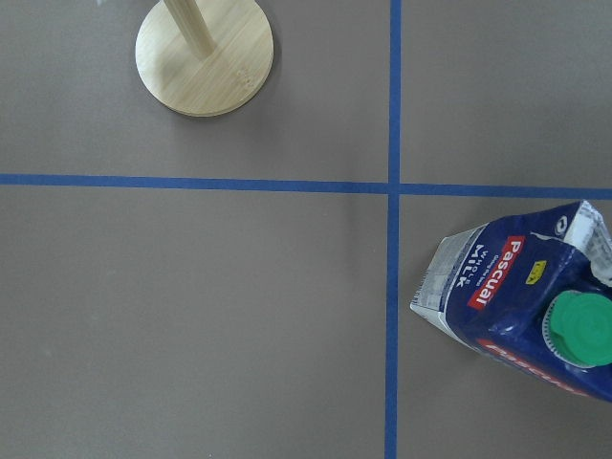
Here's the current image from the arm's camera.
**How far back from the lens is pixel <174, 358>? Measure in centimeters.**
38.7 cm

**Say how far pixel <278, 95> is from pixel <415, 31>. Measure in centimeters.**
13.9 cm

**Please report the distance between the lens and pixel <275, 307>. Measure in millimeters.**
388 mm

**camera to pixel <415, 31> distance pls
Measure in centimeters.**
41.0 cm

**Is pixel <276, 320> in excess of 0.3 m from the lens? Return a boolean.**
true

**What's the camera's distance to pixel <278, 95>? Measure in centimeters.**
40.9 cm

